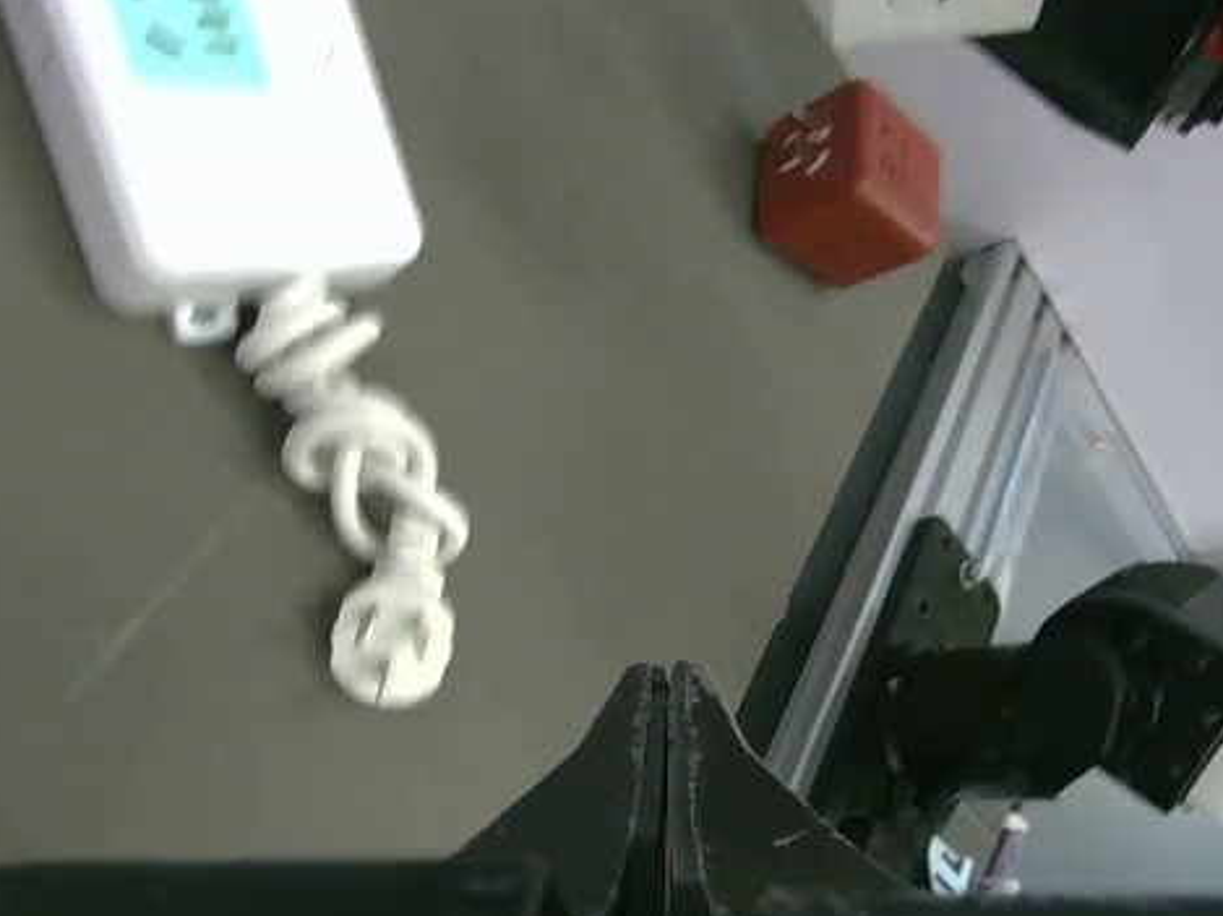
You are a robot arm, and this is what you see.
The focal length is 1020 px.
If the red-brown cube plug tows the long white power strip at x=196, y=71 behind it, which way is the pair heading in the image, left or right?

right

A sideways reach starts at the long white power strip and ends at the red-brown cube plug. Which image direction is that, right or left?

right

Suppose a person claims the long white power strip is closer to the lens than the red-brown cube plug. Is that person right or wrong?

right

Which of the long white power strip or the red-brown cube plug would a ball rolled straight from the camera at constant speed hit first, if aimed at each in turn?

the long white power strip

